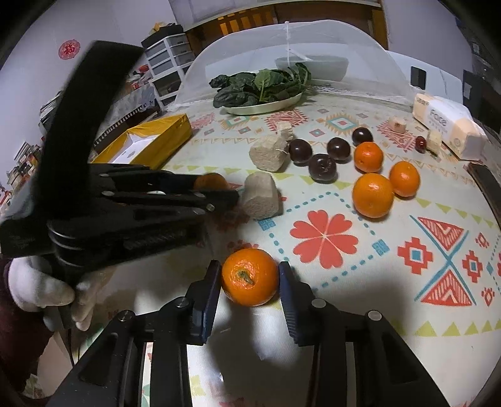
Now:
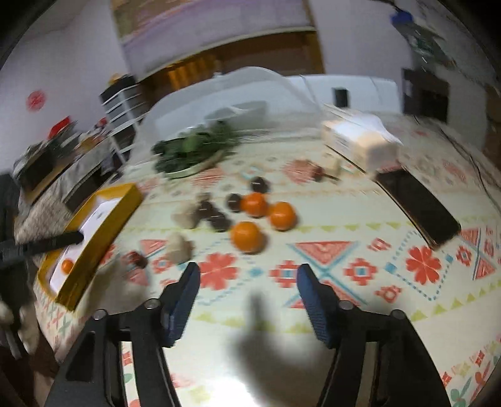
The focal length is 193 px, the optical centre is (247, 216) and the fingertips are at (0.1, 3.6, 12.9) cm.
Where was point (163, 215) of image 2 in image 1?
[227, 153]
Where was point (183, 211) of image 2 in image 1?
[271, 145]
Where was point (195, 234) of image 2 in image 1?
[282, 181]
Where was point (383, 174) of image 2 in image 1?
[478, 166]
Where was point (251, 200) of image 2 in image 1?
[367, 151]
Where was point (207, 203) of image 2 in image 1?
[301, 143]
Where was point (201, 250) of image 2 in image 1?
[297, 204]
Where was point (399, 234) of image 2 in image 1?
[492, 234]
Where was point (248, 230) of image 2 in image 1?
[379, 186]
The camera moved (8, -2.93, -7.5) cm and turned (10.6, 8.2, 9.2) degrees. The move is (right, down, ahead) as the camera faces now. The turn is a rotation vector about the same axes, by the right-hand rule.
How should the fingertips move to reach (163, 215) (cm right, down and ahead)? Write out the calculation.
Match in image 1: (227, 153)
Lens distortion: too large to triangulate
Estimated depth ≈ 32.7 cm
Right of the camera ≈ -15.2 cm
Down from the camera ≈ -0.1 cm
From the fingertips = (right, down, depth) - fingertips = (-15.2, -0.1, 32.7) - (0.1, 3.6, 12.9) = (-15.3, -3.7, 19.8) cm
Between the fingers? no
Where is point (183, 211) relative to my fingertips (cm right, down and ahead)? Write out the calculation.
Match in image 1: (271, 145)
Lens distortion: too large to triangulate
Estimated depth ≈ 26.6 cm
Right of the camera ≈ -9.3 cm
Down from the camera ≈ -0.7 cm
From the fingertips = (right, down, depth) - fingertips = (-9.3, -0.7, 26.6) - (0.1, 3.6, 12.9) = (-9.4, -4.3, 13.7) cm
Between the fingers? no
